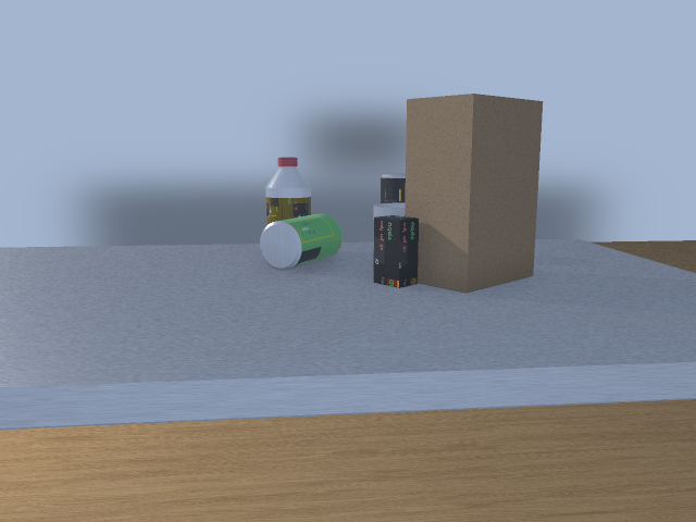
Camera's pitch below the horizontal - 10°
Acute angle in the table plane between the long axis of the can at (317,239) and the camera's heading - 27°
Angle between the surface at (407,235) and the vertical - 0°
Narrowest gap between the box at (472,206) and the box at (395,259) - 0.4 cm
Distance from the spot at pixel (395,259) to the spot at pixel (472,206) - 10.7 cm
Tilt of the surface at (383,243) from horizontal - 90°
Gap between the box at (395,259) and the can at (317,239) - 11.0 cm
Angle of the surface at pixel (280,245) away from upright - 0°
